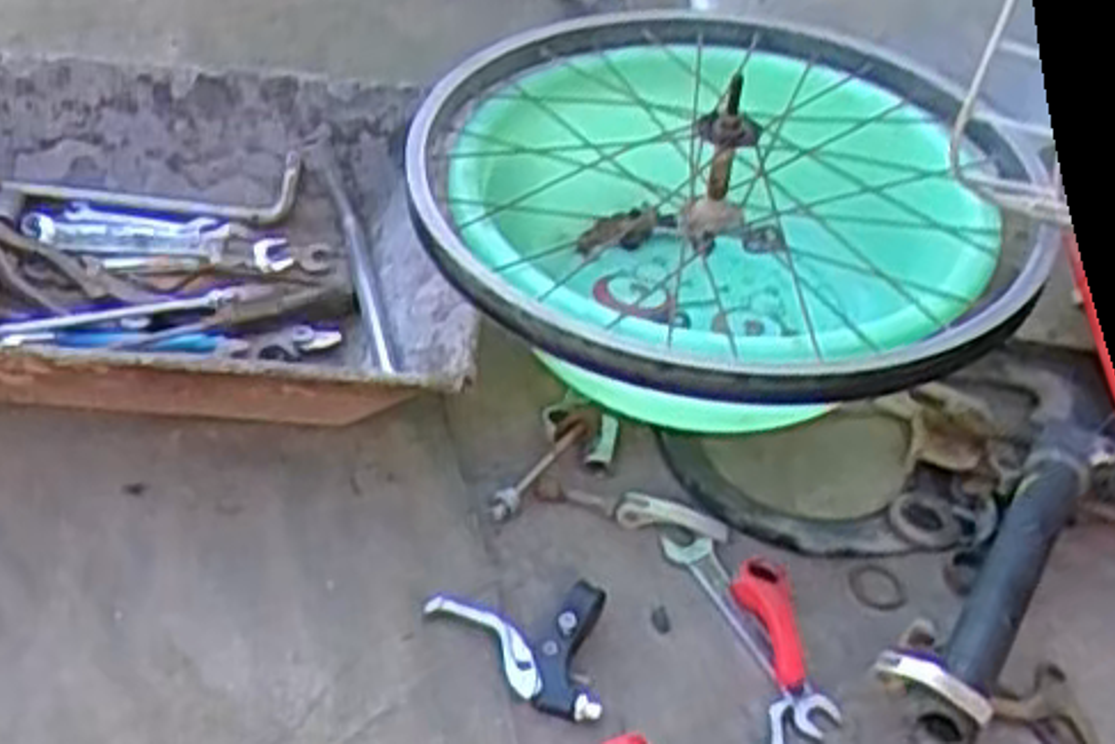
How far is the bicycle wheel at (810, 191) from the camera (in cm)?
87.0
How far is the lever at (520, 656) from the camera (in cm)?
79.7
